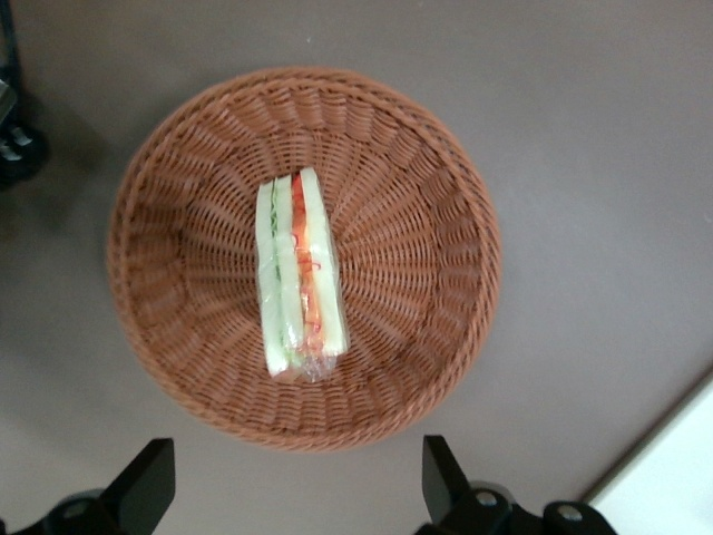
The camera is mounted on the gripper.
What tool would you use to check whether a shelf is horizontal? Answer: A spirit level
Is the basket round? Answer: Yes, it's round
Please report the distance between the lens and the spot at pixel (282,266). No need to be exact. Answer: Looks like 11 inches.
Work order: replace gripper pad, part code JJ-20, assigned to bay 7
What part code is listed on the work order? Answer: JJ-20
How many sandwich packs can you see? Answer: There is one sandwich pack.
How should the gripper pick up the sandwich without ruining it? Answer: Gently, without squeezing hard
